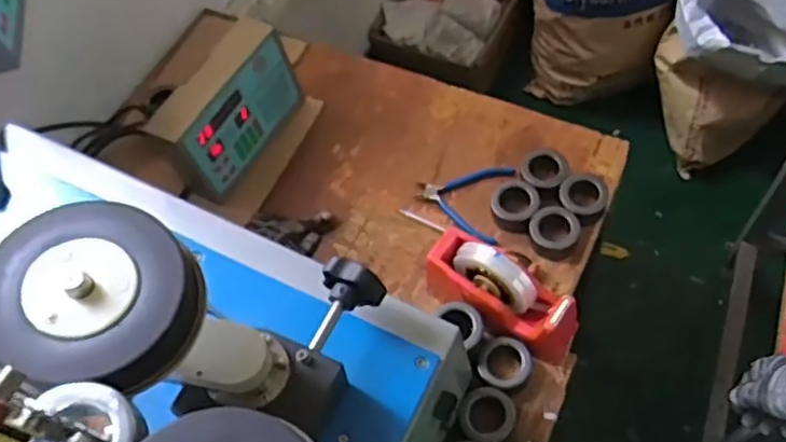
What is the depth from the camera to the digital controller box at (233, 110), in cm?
99.3
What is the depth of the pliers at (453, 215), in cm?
99.0
